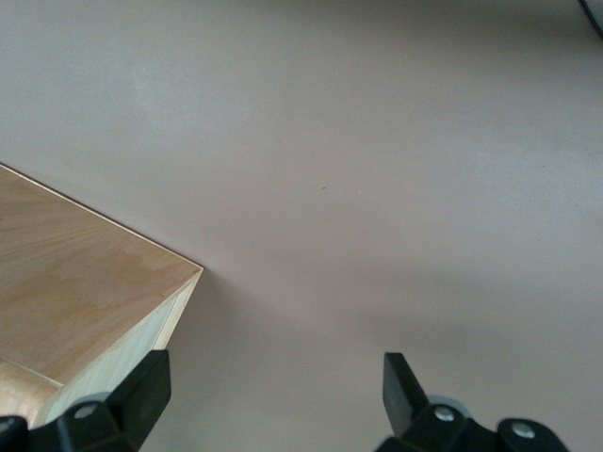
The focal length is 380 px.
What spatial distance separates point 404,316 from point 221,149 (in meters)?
0.374

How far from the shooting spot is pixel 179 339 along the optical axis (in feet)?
2.053

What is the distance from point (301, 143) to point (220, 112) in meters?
0.124

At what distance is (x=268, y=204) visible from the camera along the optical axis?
55.6 cm

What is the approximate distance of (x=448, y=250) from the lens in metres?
0.553

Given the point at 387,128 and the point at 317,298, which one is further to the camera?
the point at 317,298

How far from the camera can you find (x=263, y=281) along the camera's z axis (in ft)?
1.897

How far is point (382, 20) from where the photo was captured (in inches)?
19.79

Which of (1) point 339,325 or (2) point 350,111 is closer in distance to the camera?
(2) point 350,111

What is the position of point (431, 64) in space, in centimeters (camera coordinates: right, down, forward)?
(16.7, -21.5, 50.8)

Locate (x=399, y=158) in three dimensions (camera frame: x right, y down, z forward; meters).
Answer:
(0.131, -0.092, 0.534)

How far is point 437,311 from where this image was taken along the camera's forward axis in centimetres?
57.0

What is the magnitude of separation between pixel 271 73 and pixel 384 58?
15.6 cm

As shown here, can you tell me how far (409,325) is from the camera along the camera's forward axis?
1.894ft

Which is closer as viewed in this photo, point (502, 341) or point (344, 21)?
point (344, 21)

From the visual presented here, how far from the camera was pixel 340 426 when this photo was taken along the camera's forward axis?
2.033ft

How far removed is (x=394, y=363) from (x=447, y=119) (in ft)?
1.531

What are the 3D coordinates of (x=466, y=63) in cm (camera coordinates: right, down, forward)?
(21.4, -21.5, 50.6)

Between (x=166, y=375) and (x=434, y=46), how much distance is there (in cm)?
52.2

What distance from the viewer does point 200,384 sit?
2.040ft

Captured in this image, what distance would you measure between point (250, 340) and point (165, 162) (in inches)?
12.02
